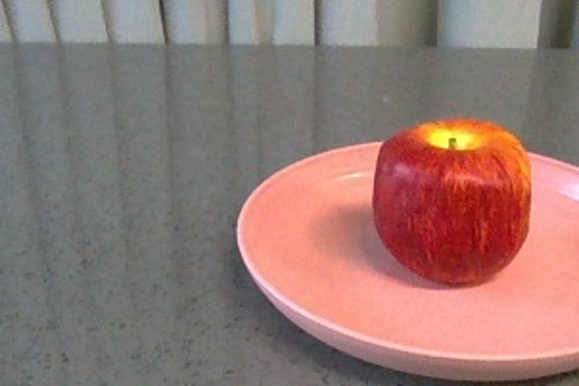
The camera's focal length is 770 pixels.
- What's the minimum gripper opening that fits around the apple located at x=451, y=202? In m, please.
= 0.066
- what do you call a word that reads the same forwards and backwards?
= a word like that is called a palindrome.
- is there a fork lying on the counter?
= no, no fork there
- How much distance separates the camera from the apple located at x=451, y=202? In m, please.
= 0.308
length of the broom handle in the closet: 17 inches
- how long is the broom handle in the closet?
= 17 inches
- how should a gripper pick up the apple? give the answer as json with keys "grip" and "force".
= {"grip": "close around both sides of the apple", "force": "gentle but firm"}
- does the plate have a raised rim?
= yes, the plate has a raised rim around its edge.
